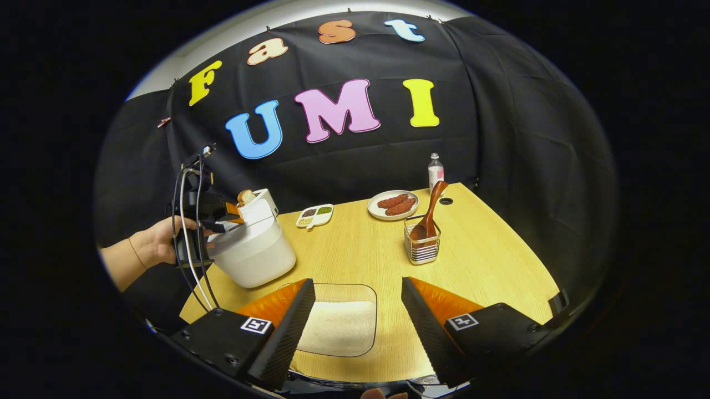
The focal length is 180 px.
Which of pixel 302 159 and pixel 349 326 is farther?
pixel 302 159

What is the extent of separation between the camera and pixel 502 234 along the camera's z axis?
1.284 ft

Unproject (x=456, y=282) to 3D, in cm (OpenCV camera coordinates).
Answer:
(22.9, 20.4, 31.7)

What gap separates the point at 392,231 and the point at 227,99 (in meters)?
1.094

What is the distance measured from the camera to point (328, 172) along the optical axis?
84.9 cm

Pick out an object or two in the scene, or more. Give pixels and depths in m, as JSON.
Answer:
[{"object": "desk", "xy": [487, 260], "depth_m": 0.336}]

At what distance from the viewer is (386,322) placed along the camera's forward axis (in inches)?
10.70

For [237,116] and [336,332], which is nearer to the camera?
[336,332]

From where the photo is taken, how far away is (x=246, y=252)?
355 millimetres

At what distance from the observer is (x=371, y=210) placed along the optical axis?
68.6 centimetres

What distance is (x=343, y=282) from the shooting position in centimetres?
40.2

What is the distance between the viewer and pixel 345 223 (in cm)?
66.3

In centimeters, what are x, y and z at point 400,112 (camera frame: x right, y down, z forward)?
(21.3, -49.6, 72.2)

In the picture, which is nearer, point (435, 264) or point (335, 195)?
point (435, 264)

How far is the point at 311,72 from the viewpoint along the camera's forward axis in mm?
588

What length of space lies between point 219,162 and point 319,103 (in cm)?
65.6

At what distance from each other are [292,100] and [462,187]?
91.5 cm

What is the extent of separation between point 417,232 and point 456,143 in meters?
0.714
